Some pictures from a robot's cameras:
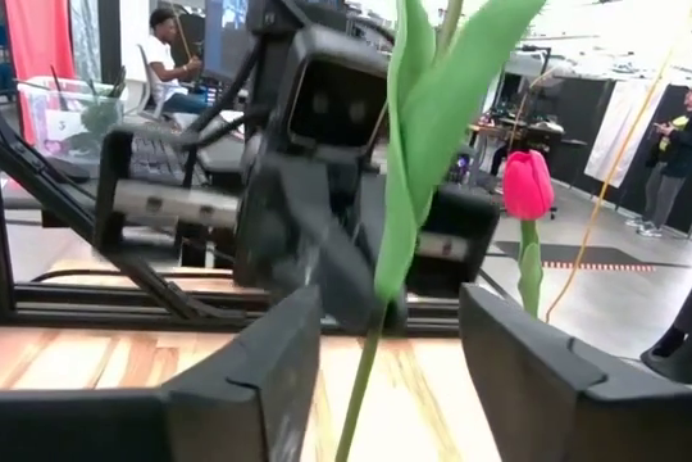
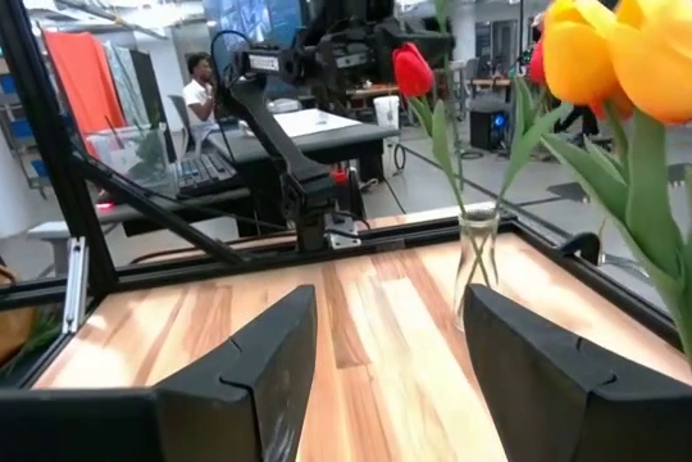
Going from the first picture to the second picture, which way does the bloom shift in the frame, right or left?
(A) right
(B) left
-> (B)
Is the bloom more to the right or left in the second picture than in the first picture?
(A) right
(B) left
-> (B)
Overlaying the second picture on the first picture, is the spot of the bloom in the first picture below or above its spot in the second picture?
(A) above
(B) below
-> (B)
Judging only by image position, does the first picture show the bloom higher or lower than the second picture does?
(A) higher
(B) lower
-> (B)
